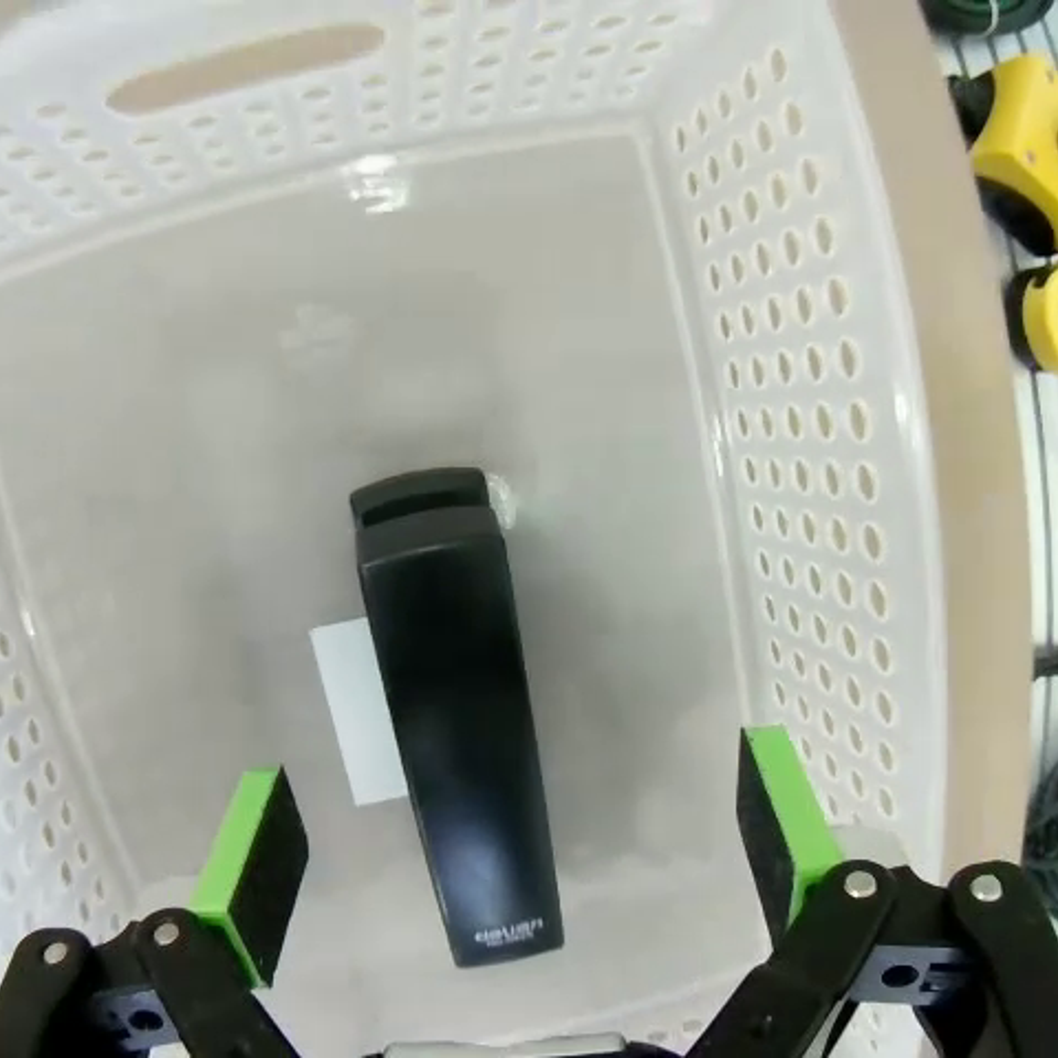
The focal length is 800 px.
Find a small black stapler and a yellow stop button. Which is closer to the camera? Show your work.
Small black stapler: at (455, 730), depth ≈ 15.9 cm
Yellow stop button: at (1050, 122), depth ≈ 26.9 cm
Compare the depths: 15.9 < 26.9
Closer: small black stapler
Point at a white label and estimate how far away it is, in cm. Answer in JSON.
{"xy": [347, 715], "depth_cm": 20.1}
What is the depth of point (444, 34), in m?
0.129
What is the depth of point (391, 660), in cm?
15.4
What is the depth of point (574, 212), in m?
0.185
